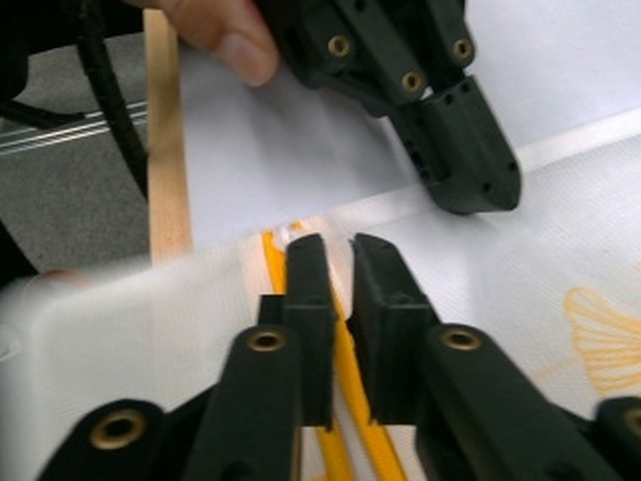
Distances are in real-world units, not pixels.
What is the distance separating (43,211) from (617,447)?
3.817 feet

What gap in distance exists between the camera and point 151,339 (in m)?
0.13

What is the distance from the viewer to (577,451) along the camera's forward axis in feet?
0.15

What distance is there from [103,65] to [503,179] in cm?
14.3

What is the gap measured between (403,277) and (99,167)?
1132 mm

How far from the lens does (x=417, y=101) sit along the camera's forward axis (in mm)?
117

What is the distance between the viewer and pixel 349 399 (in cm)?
10.4

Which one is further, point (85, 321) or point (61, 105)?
point (61, 105)

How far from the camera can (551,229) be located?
13.7 cm

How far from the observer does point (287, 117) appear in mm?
172

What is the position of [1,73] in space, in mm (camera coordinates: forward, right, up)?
(194, -148, 78)

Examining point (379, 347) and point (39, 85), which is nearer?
point (379, 347)

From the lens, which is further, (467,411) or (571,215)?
(571,215)

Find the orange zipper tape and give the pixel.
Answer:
(349, 381)

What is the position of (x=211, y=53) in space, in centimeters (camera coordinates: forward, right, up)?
(12.3, -3.1, 5.4)

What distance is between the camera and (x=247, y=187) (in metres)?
0.16

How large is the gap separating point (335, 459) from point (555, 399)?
0.06m

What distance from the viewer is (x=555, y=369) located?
0.11 meters
